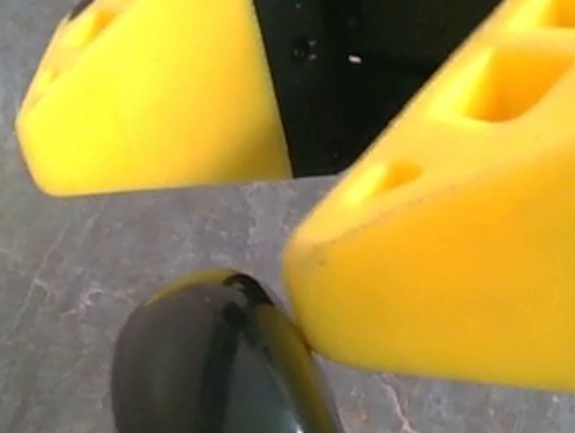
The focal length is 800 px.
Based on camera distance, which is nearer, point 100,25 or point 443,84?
point 443,84

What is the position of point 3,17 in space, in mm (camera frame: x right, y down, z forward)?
(-255, -177, 729)

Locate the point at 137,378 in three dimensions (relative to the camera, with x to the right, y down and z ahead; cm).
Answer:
(-1.4, 1.6, 7.5)

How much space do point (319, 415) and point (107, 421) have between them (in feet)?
1.085

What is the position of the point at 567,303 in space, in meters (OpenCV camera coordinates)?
(0.027, 0.008, 0.077)

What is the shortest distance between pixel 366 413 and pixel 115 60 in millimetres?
308

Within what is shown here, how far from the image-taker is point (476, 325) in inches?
3.14

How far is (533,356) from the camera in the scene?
8.1cm

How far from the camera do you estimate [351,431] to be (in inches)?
16.02

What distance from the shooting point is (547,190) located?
2.84 inches

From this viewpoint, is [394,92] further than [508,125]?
Yes

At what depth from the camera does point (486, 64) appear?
8.5cm

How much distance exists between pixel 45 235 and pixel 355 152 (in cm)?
33.6

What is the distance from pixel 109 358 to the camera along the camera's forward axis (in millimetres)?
414

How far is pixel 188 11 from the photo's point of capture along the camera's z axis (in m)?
0.160

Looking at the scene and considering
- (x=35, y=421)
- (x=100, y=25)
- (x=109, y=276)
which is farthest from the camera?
(x=109, y=276)

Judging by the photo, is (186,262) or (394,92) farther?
(186,262)

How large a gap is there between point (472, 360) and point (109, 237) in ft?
1.429

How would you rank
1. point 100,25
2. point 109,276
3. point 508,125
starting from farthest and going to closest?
point 109,276
point 100,25
point 508,125

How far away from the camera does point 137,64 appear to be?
15.5 centimetres

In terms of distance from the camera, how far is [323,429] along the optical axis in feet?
0.234

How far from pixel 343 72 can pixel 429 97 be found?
0.344 feet
